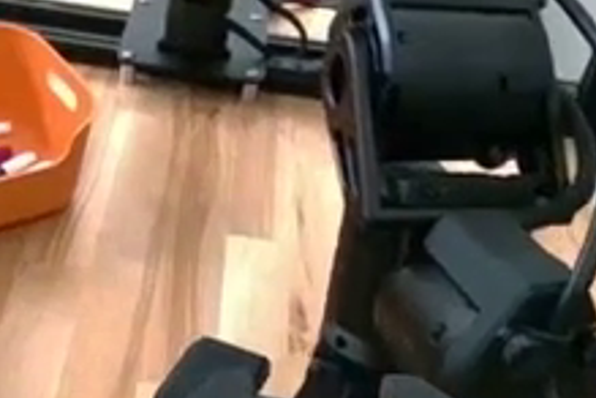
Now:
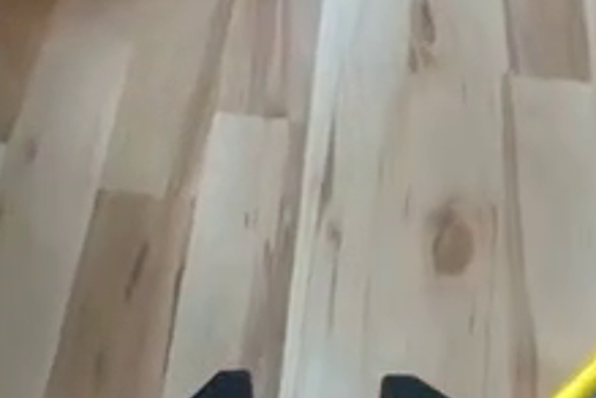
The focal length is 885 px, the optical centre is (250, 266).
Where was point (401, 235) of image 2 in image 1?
out of view
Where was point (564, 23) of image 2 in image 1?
hidden
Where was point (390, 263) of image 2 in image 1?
out of view
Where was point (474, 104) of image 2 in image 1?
hidden
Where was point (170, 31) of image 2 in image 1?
[103, 316]
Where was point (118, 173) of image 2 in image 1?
out of view
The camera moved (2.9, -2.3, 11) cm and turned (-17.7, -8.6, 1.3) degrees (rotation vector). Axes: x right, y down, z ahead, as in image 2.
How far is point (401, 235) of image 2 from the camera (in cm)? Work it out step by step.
Same point in image 1: out of view, so can't triangulate
Estimated depth ~ 37.4 cm
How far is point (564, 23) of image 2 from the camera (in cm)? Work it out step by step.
Same point in image 1: hidden, so can't triangulate
Estimated depth ~ 43.9 cm
